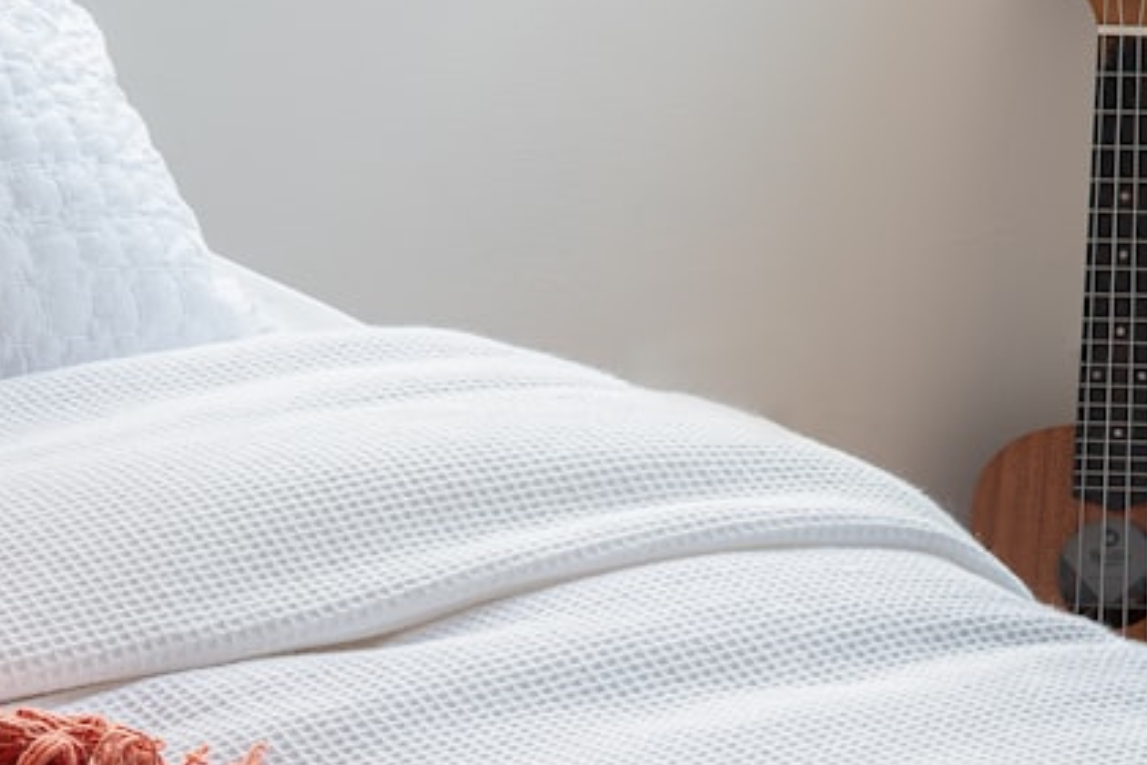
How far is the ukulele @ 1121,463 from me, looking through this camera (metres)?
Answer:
approximately 2.25m
